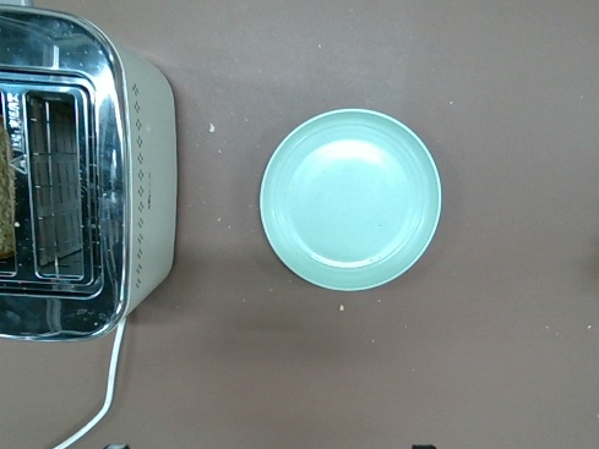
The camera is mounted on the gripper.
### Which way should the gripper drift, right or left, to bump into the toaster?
Left.

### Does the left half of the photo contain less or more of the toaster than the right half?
More.

